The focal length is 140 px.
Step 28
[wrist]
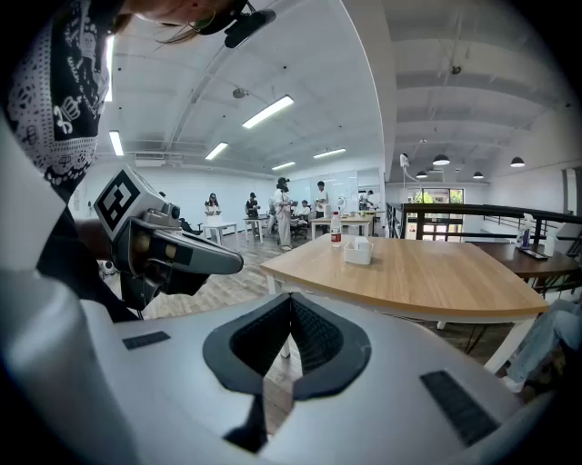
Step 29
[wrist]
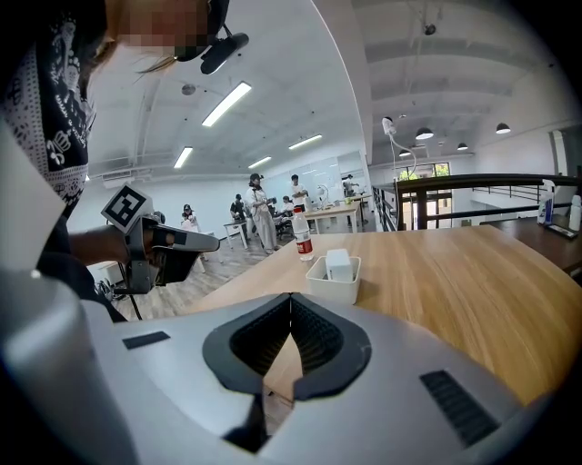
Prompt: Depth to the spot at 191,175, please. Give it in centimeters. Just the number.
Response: 416

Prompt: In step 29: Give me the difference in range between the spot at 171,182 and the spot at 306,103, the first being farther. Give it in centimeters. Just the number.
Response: 89

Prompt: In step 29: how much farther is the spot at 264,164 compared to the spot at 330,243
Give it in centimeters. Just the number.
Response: 515

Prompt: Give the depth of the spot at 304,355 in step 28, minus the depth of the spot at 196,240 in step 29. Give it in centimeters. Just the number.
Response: -11

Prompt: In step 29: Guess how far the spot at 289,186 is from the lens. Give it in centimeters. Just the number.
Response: 527

